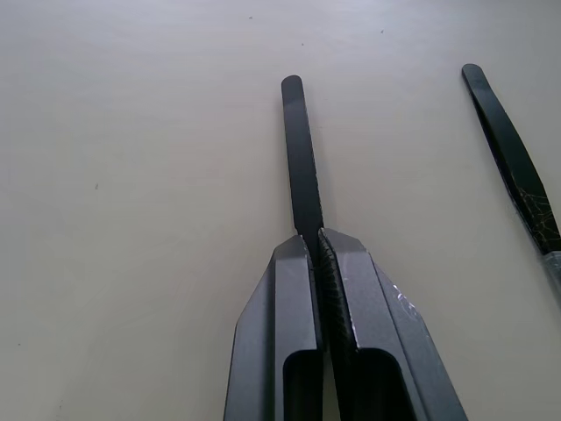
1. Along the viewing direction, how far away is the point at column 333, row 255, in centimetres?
8 cm
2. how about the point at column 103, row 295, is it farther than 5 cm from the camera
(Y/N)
Y
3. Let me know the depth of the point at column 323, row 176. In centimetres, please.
12 cm
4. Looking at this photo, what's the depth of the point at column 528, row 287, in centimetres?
10 cm
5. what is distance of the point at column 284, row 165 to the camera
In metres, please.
0.12 m
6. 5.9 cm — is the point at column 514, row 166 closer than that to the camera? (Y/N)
N
